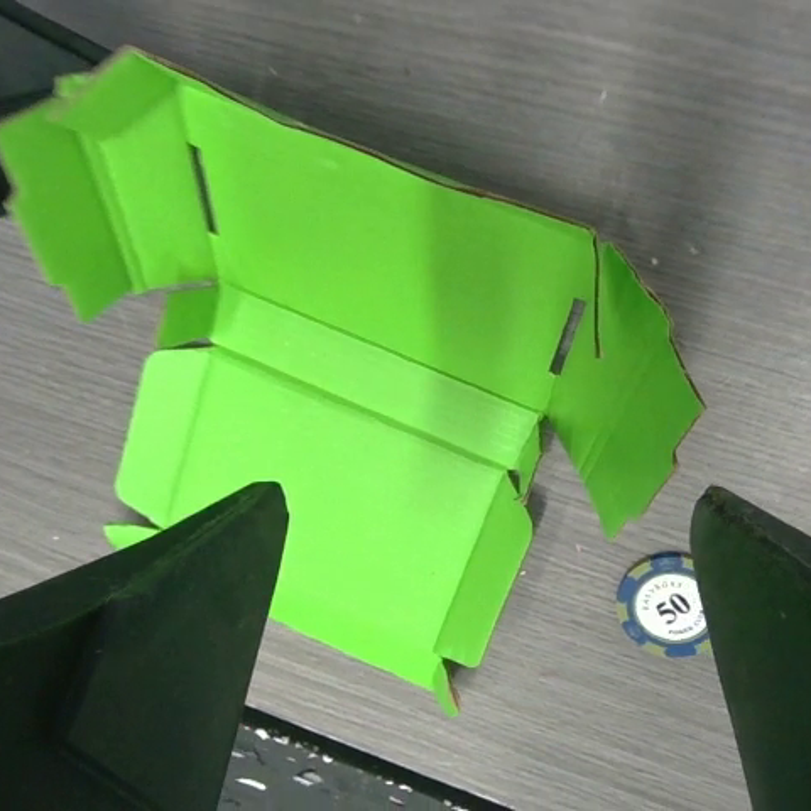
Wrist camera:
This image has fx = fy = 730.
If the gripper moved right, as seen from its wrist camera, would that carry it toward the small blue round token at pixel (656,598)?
yes
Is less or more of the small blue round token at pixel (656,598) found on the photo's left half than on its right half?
less
